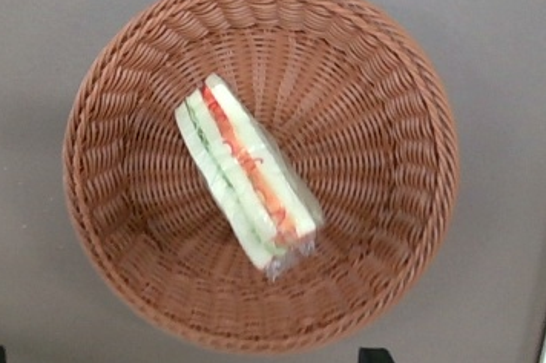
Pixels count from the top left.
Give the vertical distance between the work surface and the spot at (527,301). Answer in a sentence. Its height is 0 millimeters.
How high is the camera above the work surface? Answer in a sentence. It's 485 millimeters up.
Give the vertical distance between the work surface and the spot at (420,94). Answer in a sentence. Its height is 54 millimeters.
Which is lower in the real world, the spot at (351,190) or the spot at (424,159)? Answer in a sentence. The spot at (351,190) is lower.
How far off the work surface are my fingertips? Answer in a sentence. The drop is 339 millimeters.
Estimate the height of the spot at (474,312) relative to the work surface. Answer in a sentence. It's 0 millimeters up.
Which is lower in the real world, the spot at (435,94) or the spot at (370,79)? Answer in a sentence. It's the spot at (370,79).
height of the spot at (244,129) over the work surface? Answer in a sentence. It's 77 millimeters up.
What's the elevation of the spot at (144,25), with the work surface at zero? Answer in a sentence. It's 60 millimeters up.
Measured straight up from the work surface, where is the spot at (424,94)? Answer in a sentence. It's 61 millimeters up.
